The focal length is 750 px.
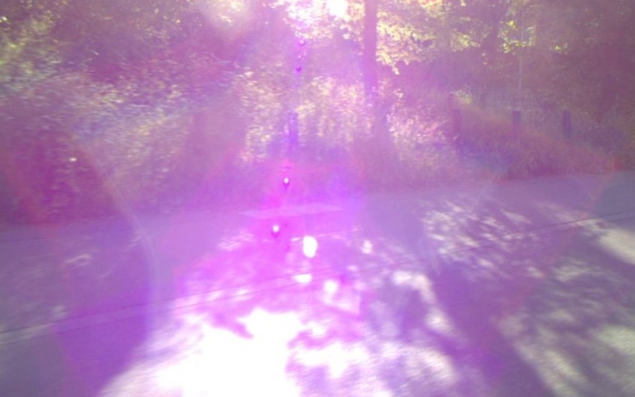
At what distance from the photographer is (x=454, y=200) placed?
9.25 m

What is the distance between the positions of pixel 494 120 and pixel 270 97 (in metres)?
4.57

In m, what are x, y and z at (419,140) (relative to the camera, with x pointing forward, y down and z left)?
(10.63, -0.80, -1.43)

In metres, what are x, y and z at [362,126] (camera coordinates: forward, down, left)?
(9.99, -0.93, -0.60)

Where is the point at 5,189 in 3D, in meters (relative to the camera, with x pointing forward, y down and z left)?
(7.01, -0.08, 2.92)

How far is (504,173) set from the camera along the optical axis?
1137 centimetres

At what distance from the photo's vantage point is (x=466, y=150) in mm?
11673

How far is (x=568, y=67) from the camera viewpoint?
14.6m

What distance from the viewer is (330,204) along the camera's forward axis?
345 inches

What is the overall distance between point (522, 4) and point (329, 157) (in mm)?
8697

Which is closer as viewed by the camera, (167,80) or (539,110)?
(167,80)

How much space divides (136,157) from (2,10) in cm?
1046

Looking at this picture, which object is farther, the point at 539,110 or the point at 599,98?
the point at 599,98

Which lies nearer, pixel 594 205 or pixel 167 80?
pixel 167 80

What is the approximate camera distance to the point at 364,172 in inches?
385

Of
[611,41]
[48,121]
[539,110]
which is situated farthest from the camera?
[611,41]

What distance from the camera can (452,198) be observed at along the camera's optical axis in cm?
941

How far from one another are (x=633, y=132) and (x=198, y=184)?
31.5ft

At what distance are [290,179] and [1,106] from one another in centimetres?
331

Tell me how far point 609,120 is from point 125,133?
30.8 feet

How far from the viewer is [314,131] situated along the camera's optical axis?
9.70 metres

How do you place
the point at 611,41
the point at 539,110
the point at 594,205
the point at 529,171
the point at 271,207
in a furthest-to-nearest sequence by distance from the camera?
1. the point at 611,41
2. the point at 539,110
3. the point at 529,171
4. the point at 594,205
5. the point at 271,207

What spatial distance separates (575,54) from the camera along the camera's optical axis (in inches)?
615
